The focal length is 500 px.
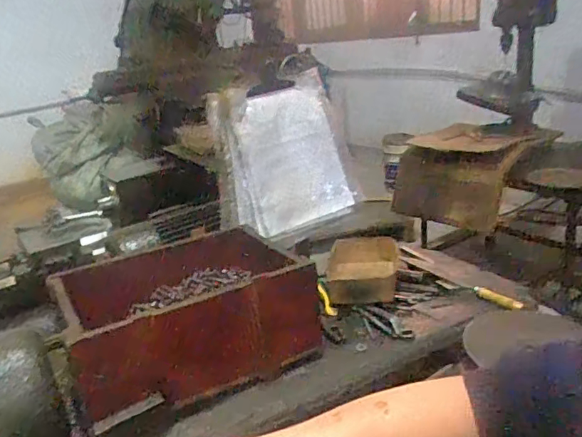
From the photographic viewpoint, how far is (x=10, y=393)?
2.185ft

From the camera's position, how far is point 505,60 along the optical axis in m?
2.332

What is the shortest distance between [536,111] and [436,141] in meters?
0.488

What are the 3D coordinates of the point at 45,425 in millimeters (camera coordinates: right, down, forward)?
(-337, 285, 676)

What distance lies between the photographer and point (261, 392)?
2.494ft

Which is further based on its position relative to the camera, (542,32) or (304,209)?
(542,32)

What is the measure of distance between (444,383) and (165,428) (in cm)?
47.7

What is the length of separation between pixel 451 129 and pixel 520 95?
36.7cm

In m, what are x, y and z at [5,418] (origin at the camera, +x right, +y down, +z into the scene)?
(-0.382, 0.267, 0.656)

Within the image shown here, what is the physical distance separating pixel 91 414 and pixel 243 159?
545 millimetres

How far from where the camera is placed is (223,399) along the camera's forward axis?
744 millimetres

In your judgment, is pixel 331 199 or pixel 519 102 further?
pixel 519 102

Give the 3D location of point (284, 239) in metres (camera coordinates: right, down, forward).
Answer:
(-0.014, 0.043, 1.048)

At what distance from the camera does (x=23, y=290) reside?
1231 mm

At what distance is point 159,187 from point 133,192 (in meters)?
0.086

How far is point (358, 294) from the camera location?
0.926 metres

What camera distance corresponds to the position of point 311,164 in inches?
43.71

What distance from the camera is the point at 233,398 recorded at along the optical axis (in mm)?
748

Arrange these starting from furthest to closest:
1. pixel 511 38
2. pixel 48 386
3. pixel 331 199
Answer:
pixel 511 38
pixel 331 199
pixel 48 386

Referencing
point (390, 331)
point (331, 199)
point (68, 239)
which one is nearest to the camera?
point (390, 331)

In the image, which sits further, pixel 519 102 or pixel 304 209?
pixel 519 102

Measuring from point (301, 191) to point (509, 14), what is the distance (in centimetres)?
169.7

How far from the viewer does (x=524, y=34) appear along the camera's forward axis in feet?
7.423
